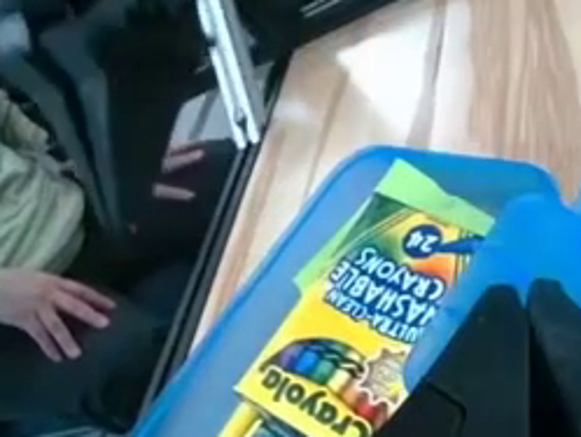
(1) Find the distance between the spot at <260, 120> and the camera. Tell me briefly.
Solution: Looks like 554 millimeters.
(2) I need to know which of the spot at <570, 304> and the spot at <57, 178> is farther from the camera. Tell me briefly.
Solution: The spot at <57, 178> is further away.
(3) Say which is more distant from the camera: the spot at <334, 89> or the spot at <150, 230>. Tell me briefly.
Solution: It would be the spot at <150, 230>.
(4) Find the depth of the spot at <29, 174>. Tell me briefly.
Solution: Looks like 1286 millimeters.
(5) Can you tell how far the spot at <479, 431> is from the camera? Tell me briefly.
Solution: Depth: 64 millimeters.
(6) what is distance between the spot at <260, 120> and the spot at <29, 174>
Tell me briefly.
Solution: Just about 825 millimeters.
